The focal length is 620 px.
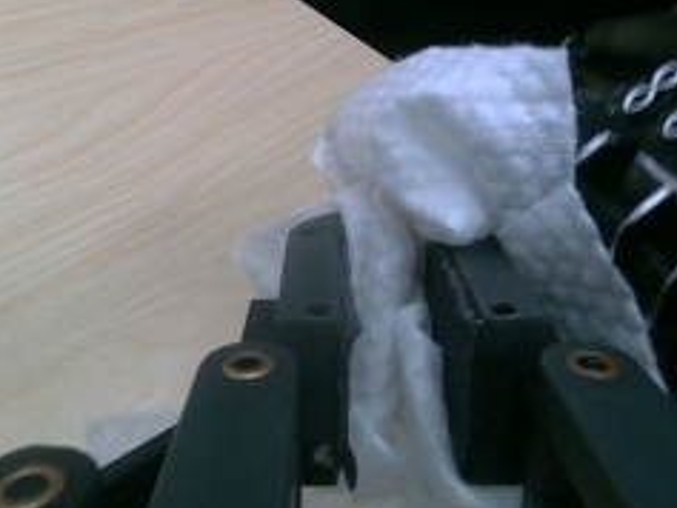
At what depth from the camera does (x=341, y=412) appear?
8.1 cm

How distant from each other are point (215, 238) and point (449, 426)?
201 mm

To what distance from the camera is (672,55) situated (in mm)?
122

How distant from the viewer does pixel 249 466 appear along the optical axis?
5.6cm

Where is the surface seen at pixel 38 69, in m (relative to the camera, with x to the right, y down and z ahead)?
(-0.152, -0.093, 0.305)

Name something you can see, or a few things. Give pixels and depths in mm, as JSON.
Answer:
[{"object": "crumpled white wipe", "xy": [464, 149], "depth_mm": 96}]

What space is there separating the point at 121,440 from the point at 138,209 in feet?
0.35

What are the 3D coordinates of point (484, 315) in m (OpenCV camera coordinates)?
(0.017, 0.007, 0.075)

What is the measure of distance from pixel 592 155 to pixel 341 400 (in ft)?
0.20

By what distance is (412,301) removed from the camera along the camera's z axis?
0.10 m

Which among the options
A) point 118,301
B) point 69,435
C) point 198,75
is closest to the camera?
point 69,435

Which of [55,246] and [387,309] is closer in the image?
[387,309]

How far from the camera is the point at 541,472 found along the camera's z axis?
7.4 cm

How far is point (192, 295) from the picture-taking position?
9.73 inches

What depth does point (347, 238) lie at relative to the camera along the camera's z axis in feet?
0.34

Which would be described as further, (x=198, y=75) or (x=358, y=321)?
(x=198, y=75)

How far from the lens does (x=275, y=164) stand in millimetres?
323

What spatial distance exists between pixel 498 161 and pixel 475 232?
1.1cm
